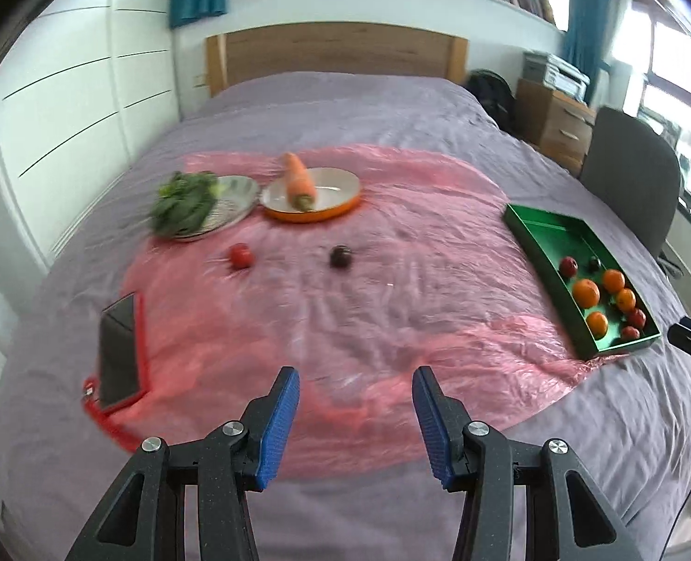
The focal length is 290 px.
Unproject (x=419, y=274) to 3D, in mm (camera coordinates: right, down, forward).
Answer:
(88, -7, 330)

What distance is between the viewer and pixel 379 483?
176 mm

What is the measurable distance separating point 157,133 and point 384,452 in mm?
1804

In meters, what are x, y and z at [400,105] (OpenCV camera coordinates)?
(0.227, -0.755, 1.041)

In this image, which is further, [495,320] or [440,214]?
[440,214]

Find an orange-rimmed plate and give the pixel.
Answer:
(338, 205)

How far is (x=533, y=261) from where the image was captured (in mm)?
358

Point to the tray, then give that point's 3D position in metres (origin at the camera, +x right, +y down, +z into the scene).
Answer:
[538, 221], at (0.365, -0.119, 0.446)

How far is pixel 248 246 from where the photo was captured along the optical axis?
0.367 m

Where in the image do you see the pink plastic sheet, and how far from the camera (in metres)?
(398,312), 0.293 metres

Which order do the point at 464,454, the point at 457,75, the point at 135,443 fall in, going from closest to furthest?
the point at 464,454, the point at 135,443, the point at 457,75

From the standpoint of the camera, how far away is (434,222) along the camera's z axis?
15.84 inches

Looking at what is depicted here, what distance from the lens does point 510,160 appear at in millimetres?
710

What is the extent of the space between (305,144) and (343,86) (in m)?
0.763

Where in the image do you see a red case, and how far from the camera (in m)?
[117, 354], 0.248 m

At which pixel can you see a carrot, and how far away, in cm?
(299,179), 42.2 cm

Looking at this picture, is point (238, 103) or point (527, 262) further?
point (238, 103)

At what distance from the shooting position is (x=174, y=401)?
21.2 cm

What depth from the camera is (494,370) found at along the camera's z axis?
23.4cm

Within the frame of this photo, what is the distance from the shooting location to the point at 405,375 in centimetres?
24.0

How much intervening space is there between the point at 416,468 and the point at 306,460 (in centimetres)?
8.7

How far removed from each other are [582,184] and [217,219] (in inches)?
40.64

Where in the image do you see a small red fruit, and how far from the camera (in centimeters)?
(240, 256), 33.3 centimeters
